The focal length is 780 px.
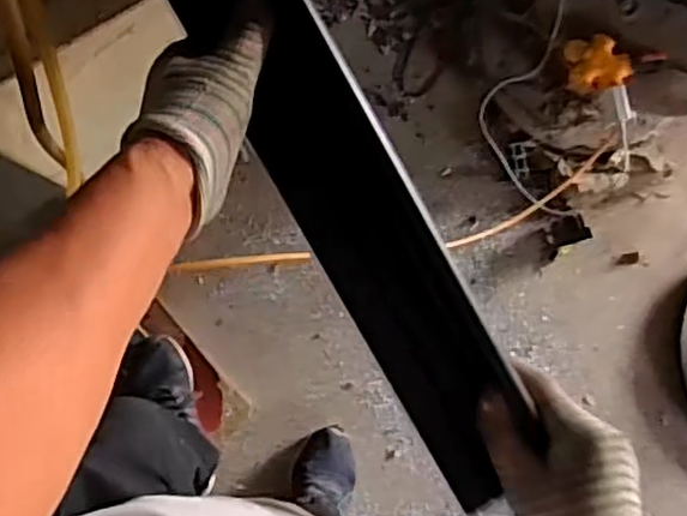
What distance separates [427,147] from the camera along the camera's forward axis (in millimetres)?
1486

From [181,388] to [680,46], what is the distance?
938mm

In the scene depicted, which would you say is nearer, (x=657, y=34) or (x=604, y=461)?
(x=604, y=461)

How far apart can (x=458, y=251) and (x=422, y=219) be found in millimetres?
994

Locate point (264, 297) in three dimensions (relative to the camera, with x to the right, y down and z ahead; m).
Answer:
(-0.141, 0.067, 1.365)

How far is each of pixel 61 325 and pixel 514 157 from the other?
115.4 cm

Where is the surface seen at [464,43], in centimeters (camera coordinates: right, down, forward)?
(21.8, -39.1, 142.6)

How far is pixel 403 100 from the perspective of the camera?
146.4 centimetres

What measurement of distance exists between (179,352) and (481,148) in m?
0.658

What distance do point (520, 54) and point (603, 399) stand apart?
63.2cm

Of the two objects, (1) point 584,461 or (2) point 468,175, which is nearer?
(1) point 584,461

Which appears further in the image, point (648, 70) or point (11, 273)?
point (648, 70)

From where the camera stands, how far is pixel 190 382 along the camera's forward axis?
1.315 meters

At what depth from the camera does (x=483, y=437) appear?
20.99 inches

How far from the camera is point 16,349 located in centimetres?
29.7

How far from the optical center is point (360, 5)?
56.81 inches

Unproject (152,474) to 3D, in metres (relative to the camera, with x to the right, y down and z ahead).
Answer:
(-0.177, 0.199, 0.718)

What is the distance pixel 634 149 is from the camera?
1.452 m

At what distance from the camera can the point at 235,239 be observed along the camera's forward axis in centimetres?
139.5

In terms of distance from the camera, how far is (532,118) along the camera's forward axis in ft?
4.661

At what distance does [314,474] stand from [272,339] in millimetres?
239

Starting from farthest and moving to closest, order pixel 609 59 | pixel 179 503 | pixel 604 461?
pixel 609 59 → pixel 604 461 → pixel 179 503

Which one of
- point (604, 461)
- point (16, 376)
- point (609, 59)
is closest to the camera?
point (16, 376)
